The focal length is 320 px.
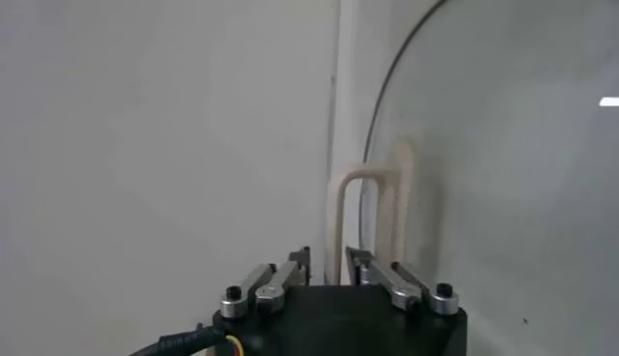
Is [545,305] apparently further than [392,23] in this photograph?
No

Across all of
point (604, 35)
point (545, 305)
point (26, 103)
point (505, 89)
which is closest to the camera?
point (604, 35)

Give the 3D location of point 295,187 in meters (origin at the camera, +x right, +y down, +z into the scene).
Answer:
(-0.024, 0.007, 0.536)

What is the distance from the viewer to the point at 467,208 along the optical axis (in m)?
0.179

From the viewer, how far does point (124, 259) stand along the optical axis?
526 millimetres

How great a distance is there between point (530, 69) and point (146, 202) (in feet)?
1.713

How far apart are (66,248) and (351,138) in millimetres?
483

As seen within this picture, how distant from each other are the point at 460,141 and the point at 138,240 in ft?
1.683

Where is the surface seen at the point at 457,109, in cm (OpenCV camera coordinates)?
(8.8, -4.4, 18.9)

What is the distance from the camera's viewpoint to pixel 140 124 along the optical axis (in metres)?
0.481

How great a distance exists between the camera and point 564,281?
12.3cm

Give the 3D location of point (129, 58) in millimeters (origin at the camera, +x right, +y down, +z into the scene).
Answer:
(-262, -180, 459)

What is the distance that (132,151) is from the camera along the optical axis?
19.24 inches

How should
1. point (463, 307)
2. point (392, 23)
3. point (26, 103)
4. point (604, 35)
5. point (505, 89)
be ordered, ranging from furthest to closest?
1. point (26, 103)
2. point (392, 23)
3. point (463, 307)
4. point (505, 89)
5. point (604, 35)

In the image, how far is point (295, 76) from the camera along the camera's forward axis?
49.7 cm

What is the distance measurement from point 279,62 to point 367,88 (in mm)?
192

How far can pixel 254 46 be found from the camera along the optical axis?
1.571 ft

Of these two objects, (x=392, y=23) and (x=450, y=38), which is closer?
(x=450, y=38)

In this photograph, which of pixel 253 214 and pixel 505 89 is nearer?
pixel 505 89

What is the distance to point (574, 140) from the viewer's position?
119 mm

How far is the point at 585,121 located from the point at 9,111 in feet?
2.075

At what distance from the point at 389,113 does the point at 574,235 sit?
19.0 centimetres

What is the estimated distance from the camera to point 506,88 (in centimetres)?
15.2
